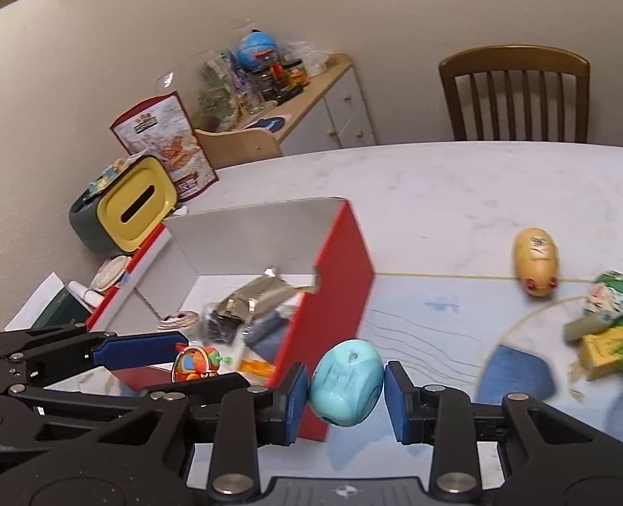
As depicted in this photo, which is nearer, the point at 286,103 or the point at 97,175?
the point at 97,175

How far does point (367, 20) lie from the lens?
1035 millimetres

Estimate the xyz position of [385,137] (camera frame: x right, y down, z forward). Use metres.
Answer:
(0.261, -0.422, 1.327)

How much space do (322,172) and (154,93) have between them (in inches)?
22.00

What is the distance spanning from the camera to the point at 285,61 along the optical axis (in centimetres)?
110.8

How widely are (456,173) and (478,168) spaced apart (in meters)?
0.036

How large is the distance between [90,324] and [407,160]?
51.7 cm

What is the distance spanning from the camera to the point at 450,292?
376mm

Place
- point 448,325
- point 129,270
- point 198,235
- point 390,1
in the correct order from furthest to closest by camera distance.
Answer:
1. point 390,1
2. point 198,235
3. point 129,270
4. point 448,325

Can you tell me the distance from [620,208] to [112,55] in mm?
1049

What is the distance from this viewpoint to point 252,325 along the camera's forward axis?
35.2 centimetres

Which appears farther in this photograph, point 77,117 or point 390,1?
point 390,1

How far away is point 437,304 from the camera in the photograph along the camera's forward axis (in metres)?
0.371

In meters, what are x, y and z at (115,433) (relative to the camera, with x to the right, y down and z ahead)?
(-0.045, 0.039, 0.070)

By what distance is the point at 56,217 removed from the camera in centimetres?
66.5

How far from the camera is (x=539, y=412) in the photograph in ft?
0.237

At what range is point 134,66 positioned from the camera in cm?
81.3

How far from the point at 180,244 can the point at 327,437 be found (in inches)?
13.31

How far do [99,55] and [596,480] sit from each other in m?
1.018

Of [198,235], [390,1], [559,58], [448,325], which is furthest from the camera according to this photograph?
[390,1]

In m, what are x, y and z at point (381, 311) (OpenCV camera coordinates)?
(0.073, 0.061, 0.390)

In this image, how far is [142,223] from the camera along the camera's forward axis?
682 millimetres

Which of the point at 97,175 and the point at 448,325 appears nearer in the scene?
the point at 448,325
